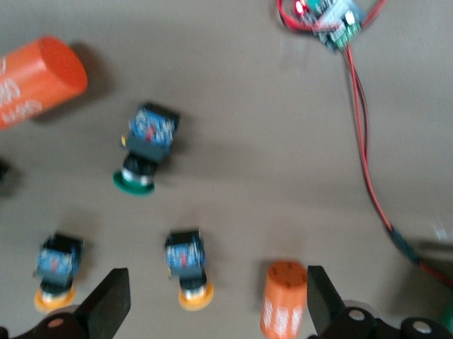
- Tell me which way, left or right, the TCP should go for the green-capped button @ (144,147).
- left
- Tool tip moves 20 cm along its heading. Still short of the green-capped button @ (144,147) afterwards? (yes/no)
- no
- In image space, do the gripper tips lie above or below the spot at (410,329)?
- above
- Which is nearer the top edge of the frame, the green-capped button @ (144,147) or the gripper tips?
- the green-capped button @ (144,147)
